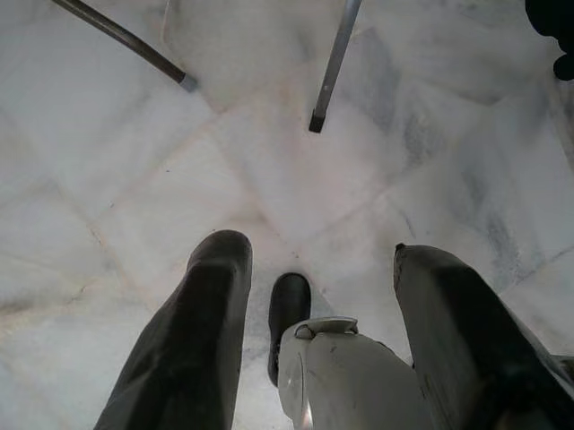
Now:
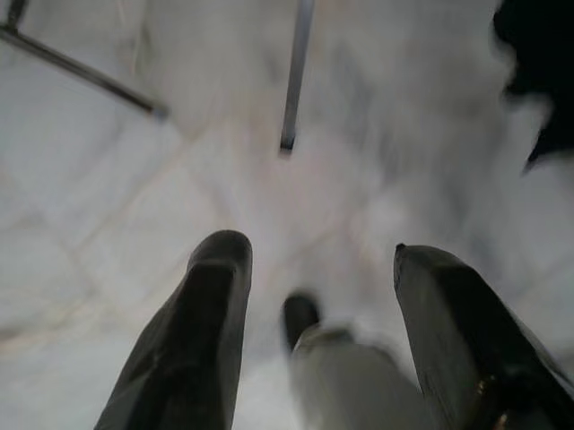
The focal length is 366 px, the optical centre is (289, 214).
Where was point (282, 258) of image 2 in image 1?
[308, 236]
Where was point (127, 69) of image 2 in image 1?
[155, 36]
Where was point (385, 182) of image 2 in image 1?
[410, 166]
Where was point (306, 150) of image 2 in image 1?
[335, 130]
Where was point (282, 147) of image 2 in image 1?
[312, 126]
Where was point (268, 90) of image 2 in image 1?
[299, 68]
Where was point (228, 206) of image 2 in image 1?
[255, 182]
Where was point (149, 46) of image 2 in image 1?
[178, 14]
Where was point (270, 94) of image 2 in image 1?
[301, 72]
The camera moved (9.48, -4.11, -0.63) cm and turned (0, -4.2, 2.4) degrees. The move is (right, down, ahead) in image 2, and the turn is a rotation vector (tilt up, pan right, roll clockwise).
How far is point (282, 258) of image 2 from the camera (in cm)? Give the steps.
Match in image 1: (308, 236)
Lens distortion: small
Corrected for the turn = (308, 236) rotated by (0, 4.2, -2.4) degrees = (336, 235)
Parallax in x = 336 - 282 = 54 px
Pixels from centre = 336 - 289 = 47 px
Depth = (focal length · move right - pixels from centre · move ahead) / parallax = (366 · 9.48 - 47 · (-0.63)) / 54 = (3469.68 - (-29.61)) / 54 = 3499.29 / 54 = 64.8 cm
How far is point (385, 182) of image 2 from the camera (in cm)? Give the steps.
Match in image 1: (410, 166)
Lens distortion: small
Corrected for the turn = (410, 166) rotated by (0, 4.2, -2.4) degrees = (438, 159)
Parallax in x = 438 - 385 = 53 px
Pixels from centre = 438 - 289 = 149 px
Depth = (focal length · move right - pixels from centre · move ahead) / parallax = (366 · 9.48 - 149 · (-0.63)) / 53 = (3469.68 - (-93.87)) / 53 = 3563.55 / 53 = 67.2 cm
